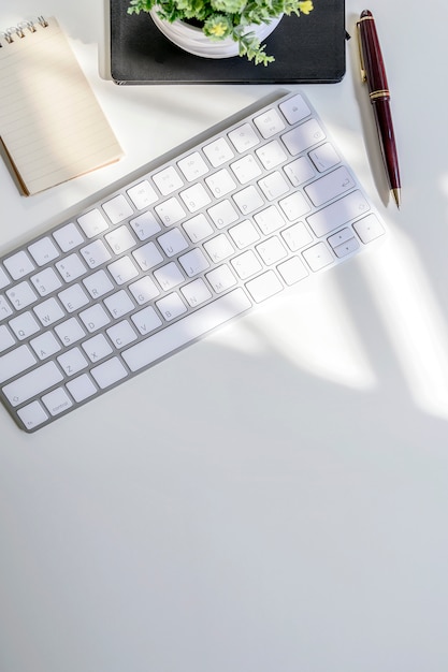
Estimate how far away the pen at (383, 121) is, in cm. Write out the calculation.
Edges: (361, 11), (397, 208)
True size parallel to the image plane ≈ 19.0 cm
Apparent size = √((397 − 361)² + (208 − 11)²) = 200 px
Focal length ≈ 770 px
Distance from the camera = focal length × true size / apparent size = 770 × 19.0 / 200 = 73.2 cm
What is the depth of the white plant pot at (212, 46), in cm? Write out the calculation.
Edges: (149, 15), (279, 22)
True size parallel to the image plane ≈ 11.5 cm
Apparent size = √((279 − 149)² + (22 − 15)²) = 130 px
Distance from the camera = focal length × true size / apparent size = 770 × 11.5 / 130 = 68.1 cm
